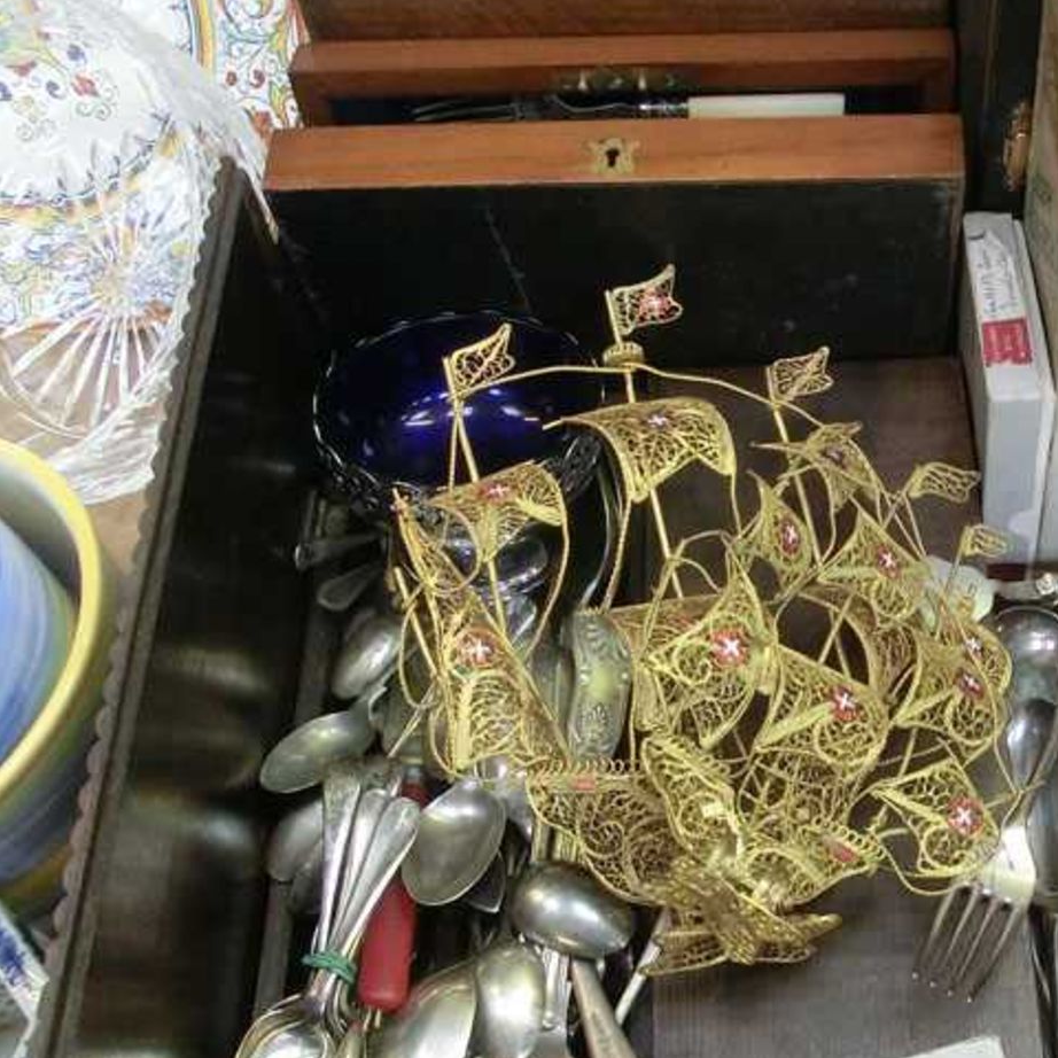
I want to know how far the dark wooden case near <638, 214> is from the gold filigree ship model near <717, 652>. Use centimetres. Around 16.4 centimetres, point to point.
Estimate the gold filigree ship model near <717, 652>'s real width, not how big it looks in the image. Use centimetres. 14.0 centimetres
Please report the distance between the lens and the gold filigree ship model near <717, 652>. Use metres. Roughly 0.502 metres from the viewpoint.
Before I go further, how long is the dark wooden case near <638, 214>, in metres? Roughly 0.206 metres.
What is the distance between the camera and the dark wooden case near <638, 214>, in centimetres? 59.8 centimetres, roughly.
